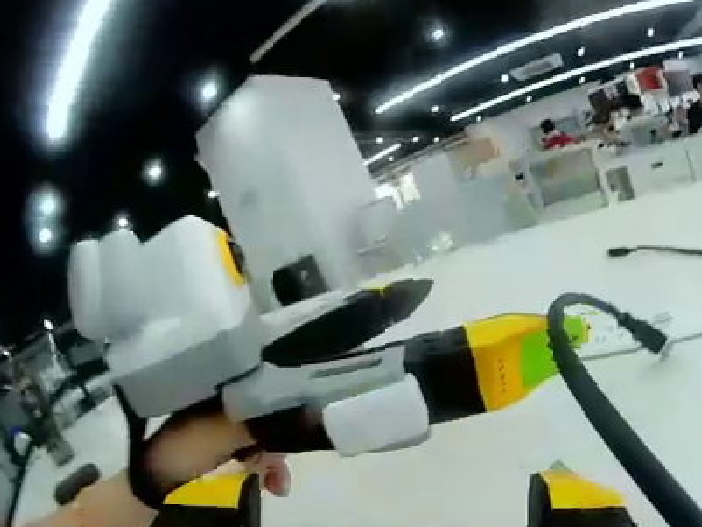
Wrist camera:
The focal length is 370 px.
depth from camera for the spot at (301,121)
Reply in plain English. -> It's roughly 2.989 metres from the lens.
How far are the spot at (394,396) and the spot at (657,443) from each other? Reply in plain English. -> Looks like 0.145 metres.
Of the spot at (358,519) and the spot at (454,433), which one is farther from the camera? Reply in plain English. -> Probably the spot at (454,433).
